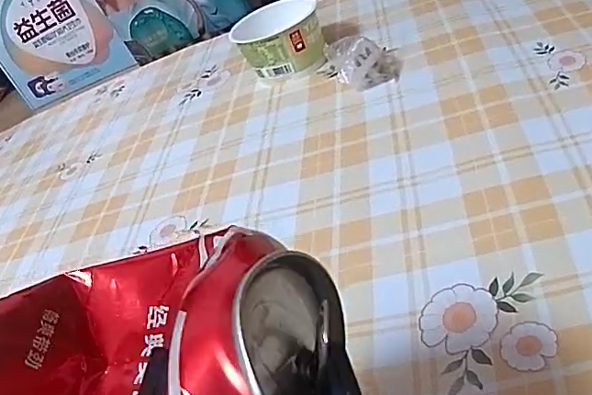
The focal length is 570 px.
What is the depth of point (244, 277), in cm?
10.8
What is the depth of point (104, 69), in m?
0.864
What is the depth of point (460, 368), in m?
0.234
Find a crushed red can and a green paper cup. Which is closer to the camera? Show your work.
Crushed red can: pixel (60, 351), depth ≈ 14.1 cm
Green paper cup: pixel (279, 40), depth ≈ 47.0 cm
Depths: 14.1 < 47.0
Closer: crushed red can
